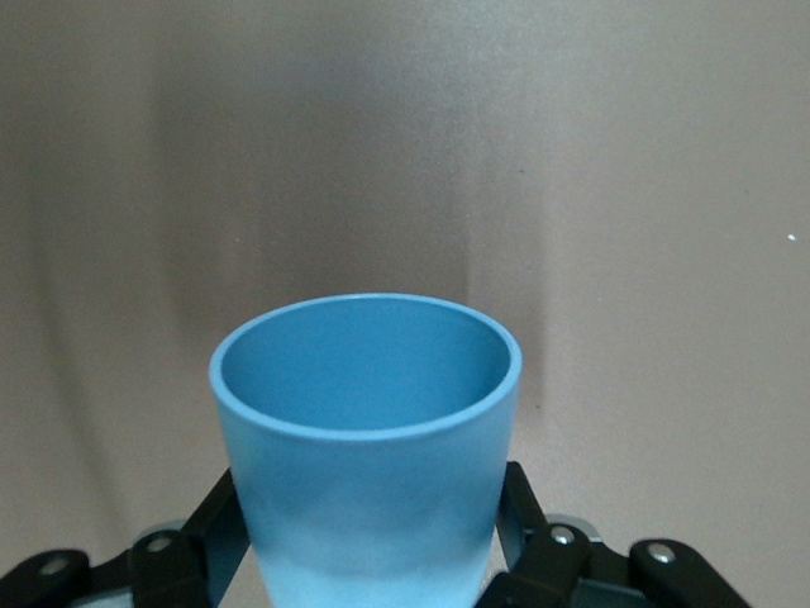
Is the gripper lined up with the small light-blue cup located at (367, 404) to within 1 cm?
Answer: No
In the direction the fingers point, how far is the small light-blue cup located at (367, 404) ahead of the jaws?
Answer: 0.7 cm
